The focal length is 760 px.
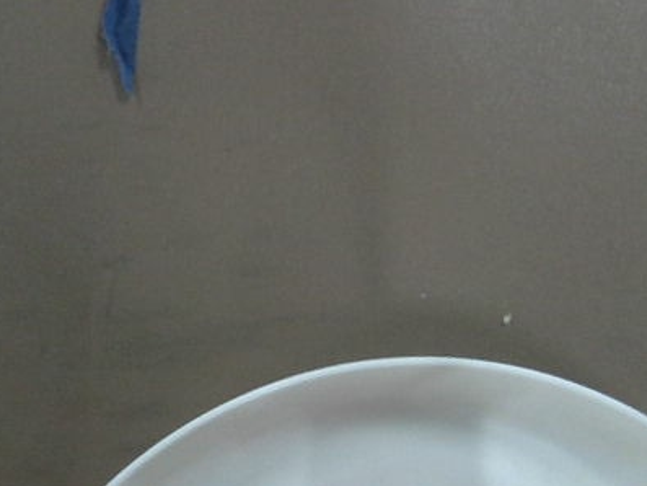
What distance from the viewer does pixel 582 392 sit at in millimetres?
158

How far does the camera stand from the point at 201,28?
182 mm

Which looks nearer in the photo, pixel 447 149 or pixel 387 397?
pixel 387 397

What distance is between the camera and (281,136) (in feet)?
0.59

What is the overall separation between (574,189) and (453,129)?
0.03m

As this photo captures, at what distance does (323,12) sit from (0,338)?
10.6cm

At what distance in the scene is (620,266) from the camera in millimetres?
179

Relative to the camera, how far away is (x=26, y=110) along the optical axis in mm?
176

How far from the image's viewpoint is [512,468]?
161 millimetres

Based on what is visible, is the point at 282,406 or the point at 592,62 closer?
the point at 282,406

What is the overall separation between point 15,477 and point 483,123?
13.4 centimetres

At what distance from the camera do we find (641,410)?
174mm

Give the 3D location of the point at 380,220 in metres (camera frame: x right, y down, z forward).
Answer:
(0.013, -0.005, 0.177)

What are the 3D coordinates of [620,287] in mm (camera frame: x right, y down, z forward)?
(69, 11, 178)

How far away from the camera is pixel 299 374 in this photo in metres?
0.17

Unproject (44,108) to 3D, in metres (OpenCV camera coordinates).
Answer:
(-0.065, -0.031, 0.176)

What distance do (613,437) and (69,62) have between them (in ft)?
0.48

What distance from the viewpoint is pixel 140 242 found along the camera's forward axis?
0.17 m

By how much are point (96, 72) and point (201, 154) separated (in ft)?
0.10

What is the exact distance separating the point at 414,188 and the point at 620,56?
5.9 centimetres

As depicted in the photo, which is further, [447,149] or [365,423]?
[447,149]
